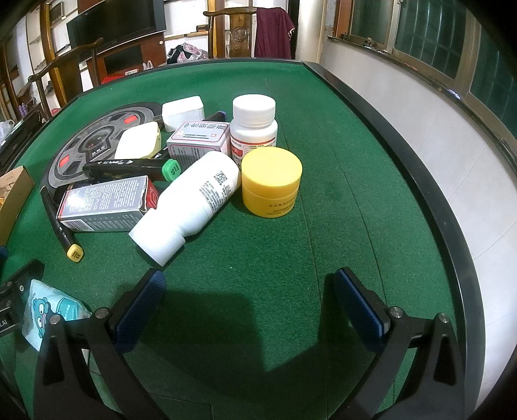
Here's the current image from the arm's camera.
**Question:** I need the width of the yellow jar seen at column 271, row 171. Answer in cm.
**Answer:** 3.6 centimeters

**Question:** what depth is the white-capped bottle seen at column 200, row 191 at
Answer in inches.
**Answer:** 4.5 inches

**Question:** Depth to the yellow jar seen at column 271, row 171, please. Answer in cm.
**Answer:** 12.1 centimeters

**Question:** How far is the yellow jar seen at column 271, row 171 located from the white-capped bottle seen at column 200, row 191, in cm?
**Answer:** 4.5 centimeters

